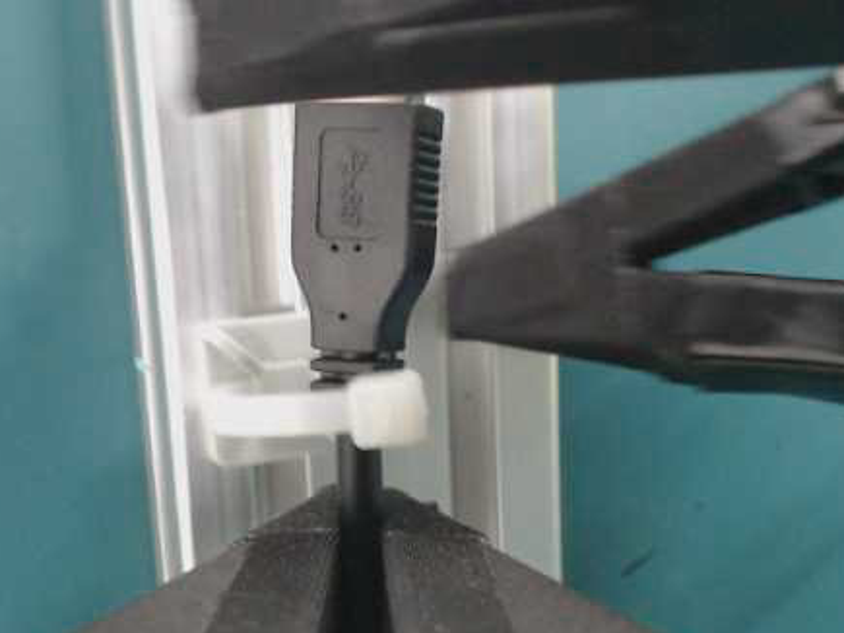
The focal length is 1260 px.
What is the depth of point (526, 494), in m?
0.20
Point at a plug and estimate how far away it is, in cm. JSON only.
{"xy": [369, 175], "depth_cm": 14.2}
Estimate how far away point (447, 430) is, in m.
0.19
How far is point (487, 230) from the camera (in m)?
0.20
